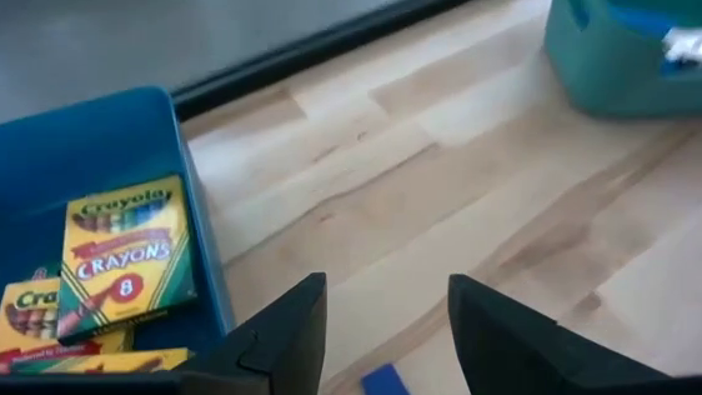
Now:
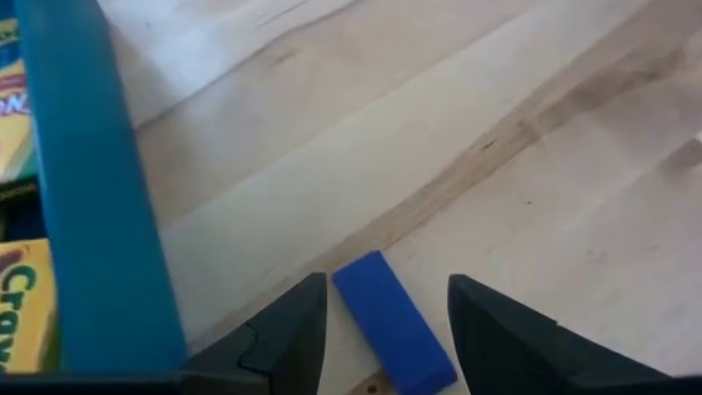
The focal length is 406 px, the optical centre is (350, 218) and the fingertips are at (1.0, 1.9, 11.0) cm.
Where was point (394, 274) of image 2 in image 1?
[401, 380]
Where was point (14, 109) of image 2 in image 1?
[151, 256]
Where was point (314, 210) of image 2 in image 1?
[348, 330]
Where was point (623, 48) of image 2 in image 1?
[549, 224]
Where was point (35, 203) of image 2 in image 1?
[163, 323]
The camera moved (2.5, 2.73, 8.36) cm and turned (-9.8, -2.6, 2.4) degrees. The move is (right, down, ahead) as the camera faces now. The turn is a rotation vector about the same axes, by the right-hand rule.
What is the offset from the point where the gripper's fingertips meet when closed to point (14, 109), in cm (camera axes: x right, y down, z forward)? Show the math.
In image 1: (151, 256)
Lens distortion: small
Without the rotation = (151, 256) rotated by (9.8, 2.6, -2.4) degrees = (174, 194)
Shift in x = 174 - 14 = 160 px
Pixels from centre = 174 - 350 = -176 px
Depth = (focal length * move right - pixels from centre * move ahead) / shift = (406 * 2.5 - (-176) * 8.36) / 160 = (1015 - (-1471.36)) / 160 = 2486.36 / 160 = 15.5 cm
Right of the camera ~ -13.0 cm
Down from the camera ~ -4.3 cm
Offset = (right, down, depth) - fingertips = (-13.0, -4.3, 15.5) - (1.0, 1.9, 11.0) = (-14.0, -6.2, 4.5) cm
Between the fingers? no
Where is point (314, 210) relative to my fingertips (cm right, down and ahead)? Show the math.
In image 1: (348, 330)
Lens distortion: small
Without the rotation = (348, 330) rotated by (9.8, 2.6, -2.4) degrees = (369, 258)
Shift in x = 369 - 314 = 55 px
Pixels from centre = 369 - 350 = 19 px
Depth = (focal length * move right - pixels from centre * move ahead) / shift = (406 * 2.5 - 19 * 8.36) / 55 = (1015 - 158.84) / 55 = 856.16 / 55 = 15.6 cm
Right of the camera = (x - centre x) * depth / focal length = (314 - 350) * 15.6 / 406 = -1.4 cm
Down from the camera = (y - centre y) * depth / focal length = (210 - 218) * 15.6 / 406 = -0.3 cm
Offset = (right, down, depth) - fingertips = (-1.4, -0.3, 15.6) - (1.0, 1.9, 11.0) = (-2.4, -2.2, 4.6) cm
Between the fingers? no
